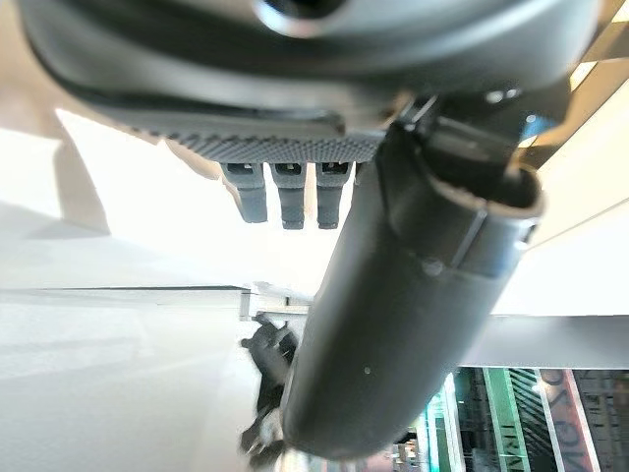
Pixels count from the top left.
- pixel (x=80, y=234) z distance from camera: 12.1 centimeters.
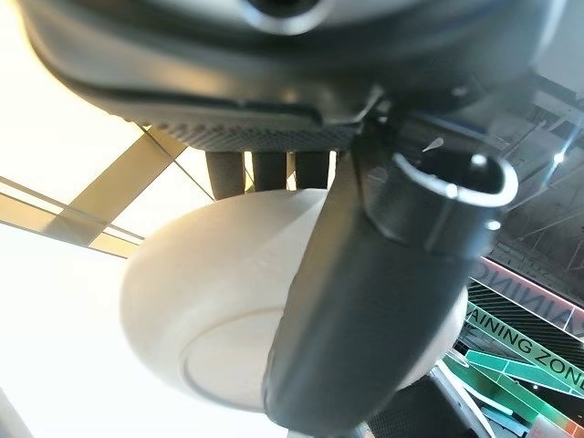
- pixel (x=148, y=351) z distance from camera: 12.9 centimeters.
